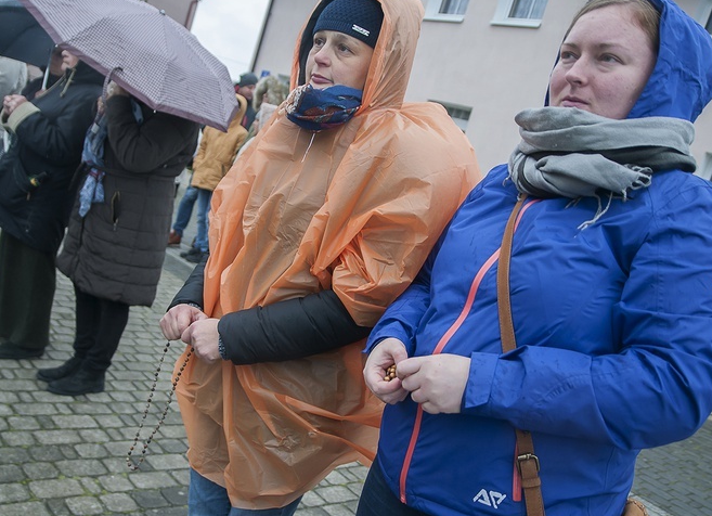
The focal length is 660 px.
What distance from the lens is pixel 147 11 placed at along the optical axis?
3783 mm

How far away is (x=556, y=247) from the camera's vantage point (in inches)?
55.3

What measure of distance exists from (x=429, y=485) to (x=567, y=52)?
109 centimetres

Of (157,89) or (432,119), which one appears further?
(157,89)

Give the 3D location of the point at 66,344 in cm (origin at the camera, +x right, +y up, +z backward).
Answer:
(-203, -60, -463)

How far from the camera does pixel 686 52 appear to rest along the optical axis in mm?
1415

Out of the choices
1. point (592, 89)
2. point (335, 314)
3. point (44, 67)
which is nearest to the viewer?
point (592, 89)

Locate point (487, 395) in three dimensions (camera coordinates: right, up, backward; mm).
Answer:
(266, -278, -1333)

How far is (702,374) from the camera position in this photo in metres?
1.24

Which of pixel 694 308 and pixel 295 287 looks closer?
pixel 694 308

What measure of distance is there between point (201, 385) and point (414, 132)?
103 cm

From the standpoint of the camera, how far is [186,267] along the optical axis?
790 cm

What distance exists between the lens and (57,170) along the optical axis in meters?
4.00

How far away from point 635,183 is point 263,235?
1.05 metres

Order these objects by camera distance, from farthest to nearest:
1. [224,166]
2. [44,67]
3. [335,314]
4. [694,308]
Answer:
[224,166], [44,67], [335,314], [694,308]

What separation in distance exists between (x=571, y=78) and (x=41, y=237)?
3525 millimetres

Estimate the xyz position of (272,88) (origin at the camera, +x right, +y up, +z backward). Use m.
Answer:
(-0.90, 1.83, -7.07)

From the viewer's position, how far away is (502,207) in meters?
1.66

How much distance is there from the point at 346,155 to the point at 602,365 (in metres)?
0.93

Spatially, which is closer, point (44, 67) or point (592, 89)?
point (592, 89)

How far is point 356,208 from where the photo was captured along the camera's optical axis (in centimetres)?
186

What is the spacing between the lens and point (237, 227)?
2.06 meters

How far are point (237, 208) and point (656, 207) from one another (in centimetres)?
121
